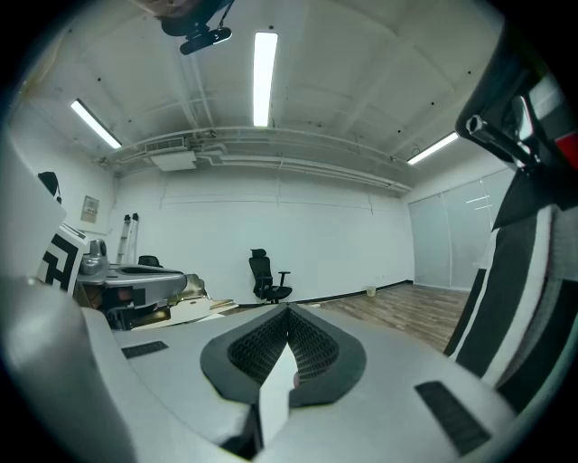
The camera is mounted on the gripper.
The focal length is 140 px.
Relative to the camera, is the point at (274, 230) farther off than the point at (385, 255)? Return a boolean.
False
depth from camera for the point at (405, 255)
[feet] A rough figure will do.
11 feet.
How far from the camera would you say the point at (365, 135) is (feet)? A rough figure will do.
9 feet.
Quick sanity check: the point at (405, 215) more than 18 feet out from the camera? Return a boolean.
False
Which one is less deep in the scene, the point at (169, 251) or the point at (321, 185)?
The point at (169, 251).
